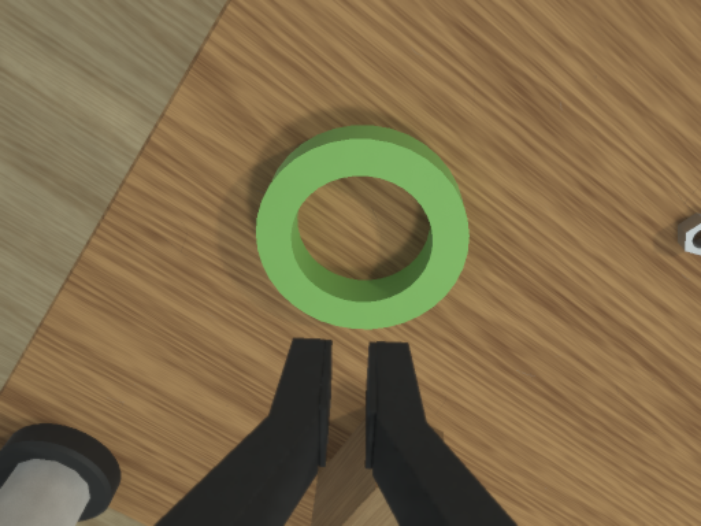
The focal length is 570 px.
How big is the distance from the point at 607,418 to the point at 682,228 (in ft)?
0.48

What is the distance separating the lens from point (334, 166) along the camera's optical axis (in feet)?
0.93

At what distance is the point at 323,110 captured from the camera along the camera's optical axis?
294 millimetres

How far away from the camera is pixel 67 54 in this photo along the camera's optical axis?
1.15 metres

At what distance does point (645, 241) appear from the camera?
0.32 metres

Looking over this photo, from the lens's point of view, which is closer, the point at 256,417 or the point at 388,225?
the point at 388,225

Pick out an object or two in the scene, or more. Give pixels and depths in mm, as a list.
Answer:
- nut [689, 233]: 304 mm

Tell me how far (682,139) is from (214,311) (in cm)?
28.3

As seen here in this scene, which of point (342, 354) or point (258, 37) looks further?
point (342, 354)

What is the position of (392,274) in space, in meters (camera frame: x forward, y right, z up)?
(0.341, 0.025, -0.007)

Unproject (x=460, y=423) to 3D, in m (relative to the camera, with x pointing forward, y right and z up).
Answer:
(0.396, 0.077, -0.112)

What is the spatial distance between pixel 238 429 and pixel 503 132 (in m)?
0.28

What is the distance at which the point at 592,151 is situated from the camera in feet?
0.97

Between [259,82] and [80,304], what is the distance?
7.52 inches

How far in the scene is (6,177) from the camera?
1.29 m

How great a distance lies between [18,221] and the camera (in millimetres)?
1345

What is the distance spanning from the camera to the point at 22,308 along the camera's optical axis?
58.01 inches
